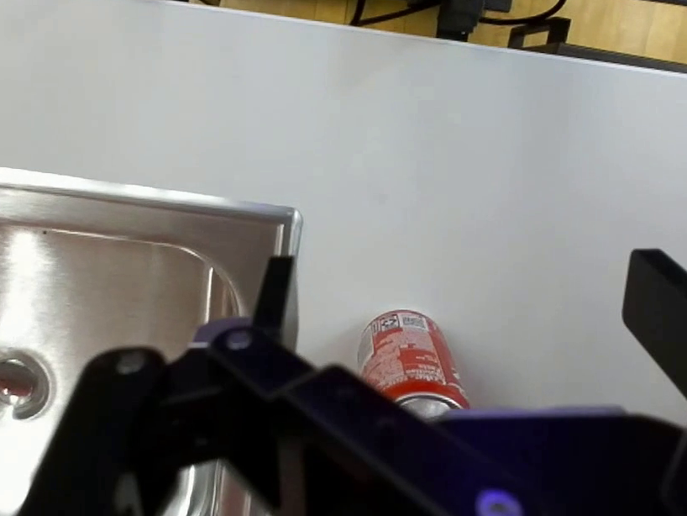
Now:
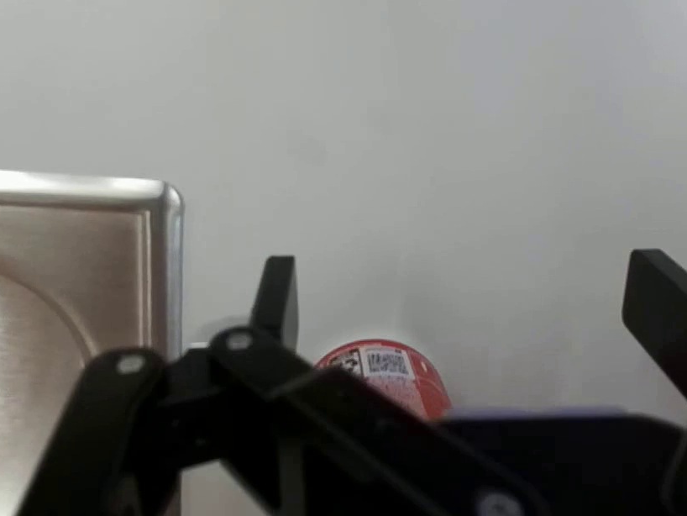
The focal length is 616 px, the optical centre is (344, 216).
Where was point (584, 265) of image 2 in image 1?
[530, 281]
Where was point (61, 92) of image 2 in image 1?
[233, 159]
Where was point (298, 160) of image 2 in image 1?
[363, 207]
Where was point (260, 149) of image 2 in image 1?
[342, 198]
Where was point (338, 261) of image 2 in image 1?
[382, 267]
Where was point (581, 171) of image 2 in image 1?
[531, 224]
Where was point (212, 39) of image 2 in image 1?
[320, 135]
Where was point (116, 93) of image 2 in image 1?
[263, 162]
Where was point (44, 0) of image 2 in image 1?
[229, 108]
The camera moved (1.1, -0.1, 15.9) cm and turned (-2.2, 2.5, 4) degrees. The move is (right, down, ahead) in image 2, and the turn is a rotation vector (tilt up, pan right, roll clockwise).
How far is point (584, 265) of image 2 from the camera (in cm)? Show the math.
Match in image 1: (530, 281)
Lens distortion: small
Corrected for the turn = (530, 281) rotated by (2.2, -2.5, -4) degrees = (504, 245)
Shift in x = 504 − 584 = -80 px
Pixels from centre = 504 − 344 = 160 px
Depth = (focal length × move right − pixels from centre × move ahead) / shift = (616 × 1.1 − 160 × 15.9) / (-80) = (677.6 − 2544) / (-80) = -1866.4 / (-80) = 23.3 cm
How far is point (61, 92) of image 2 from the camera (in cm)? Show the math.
Match in image 1: (233, 159)
Lens distortion: small
Corrected for the turn = (233, 159) rotated by (2.2, -2.5, -4) degrees = (200, 143)
Shift in x = 200 − 61 = 139 px
Pixels from centre = 200 − 344 = -144 px
Depth = (focal length × move right − pixels from centre × move ahead) / shift = (616 × 1.1 − (-144) × 15.9) / 139 = (677.6 − (-2289.6)) / 139 = 2967.2 / 139 = 21.3 cm
